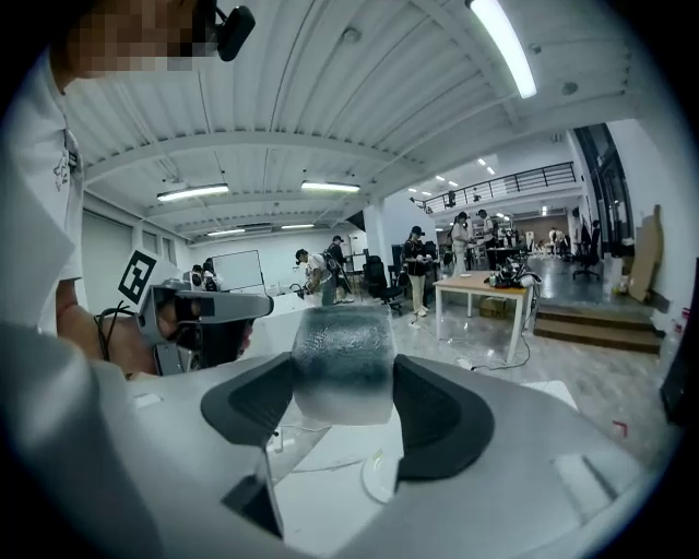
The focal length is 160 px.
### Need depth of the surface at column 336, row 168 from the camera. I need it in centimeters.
Somewhere near 290.9 centimeters.

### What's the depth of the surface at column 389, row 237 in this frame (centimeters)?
450.6 centimeters, roughly.

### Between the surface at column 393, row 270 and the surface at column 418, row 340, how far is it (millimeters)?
Roughly 2043 millimeters in a straight line.

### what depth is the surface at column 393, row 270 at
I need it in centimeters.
382.2 centimeters or so.

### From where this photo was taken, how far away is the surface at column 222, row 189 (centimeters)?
Its depth is about 210.7 centimeters.

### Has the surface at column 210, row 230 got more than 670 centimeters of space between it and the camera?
no

